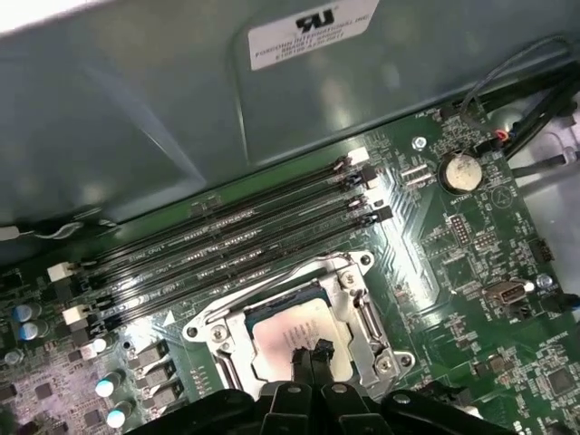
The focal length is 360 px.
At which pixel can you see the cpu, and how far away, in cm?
(288, 334), 17.5 cm

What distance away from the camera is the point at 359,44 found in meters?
0.10

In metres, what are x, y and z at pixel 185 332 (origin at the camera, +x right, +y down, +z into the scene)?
(-0.052, 0.055, 0.178)

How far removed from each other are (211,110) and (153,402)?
148mm

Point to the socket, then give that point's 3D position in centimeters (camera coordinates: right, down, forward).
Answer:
(353, 314), at (3.3, 4.6, 18.0)

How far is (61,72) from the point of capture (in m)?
0.06

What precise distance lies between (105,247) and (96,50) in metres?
0.14

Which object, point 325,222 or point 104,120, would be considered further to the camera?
point 325,222

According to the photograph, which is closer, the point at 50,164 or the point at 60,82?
the point at 60,82

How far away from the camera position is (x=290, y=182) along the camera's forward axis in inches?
7.33

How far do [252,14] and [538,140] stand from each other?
0.733ft

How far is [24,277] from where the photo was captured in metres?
0.17

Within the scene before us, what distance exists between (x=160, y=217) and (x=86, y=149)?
87 millimetres

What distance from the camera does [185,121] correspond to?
102 millimetres

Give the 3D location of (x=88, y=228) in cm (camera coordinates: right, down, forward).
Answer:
(-9.8, 0.3, 17.4)

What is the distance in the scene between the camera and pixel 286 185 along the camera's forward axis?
0.19 meters

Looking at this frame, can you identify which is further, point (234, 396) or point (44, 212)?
point (44, 212)

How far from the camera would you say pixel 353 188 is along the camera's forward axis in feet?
0.60

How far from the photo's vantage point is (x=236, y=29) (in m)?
0.07
